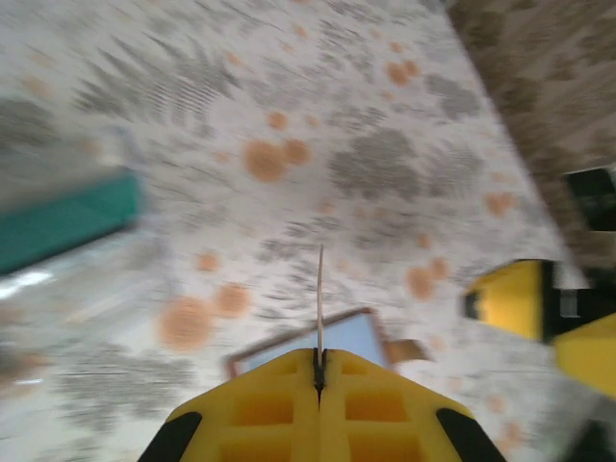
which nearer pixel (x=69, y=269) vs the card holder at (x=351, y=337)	pixel (x=69, y=269)
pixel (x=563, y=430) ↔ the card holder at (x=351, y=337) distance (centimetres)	33.9
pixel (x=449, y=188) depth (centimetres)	51.1
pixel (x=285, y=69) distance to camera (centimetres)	43.1
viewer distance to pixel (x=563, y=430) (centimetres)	46.7
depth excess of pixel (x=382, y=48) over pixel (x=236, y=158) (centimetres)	18.0
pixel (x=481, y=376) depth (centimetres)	42.8
